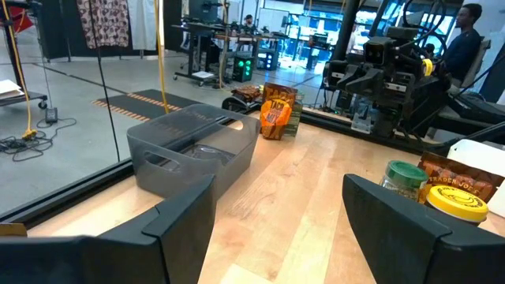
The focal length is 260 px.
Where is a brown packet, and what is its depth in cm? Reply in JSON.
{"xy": [279, 95], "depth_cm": 58.2}
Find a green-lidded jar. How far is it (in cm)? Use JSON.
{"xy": [405, 178], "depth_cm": 28.7}
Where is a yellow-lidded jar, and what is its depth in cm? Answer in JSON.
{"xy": [447, 199], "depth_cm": 24.9}
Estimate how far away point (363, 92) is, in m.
0.507
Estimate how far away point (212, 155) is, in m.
0.487
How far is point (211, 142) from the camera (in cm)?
51.0
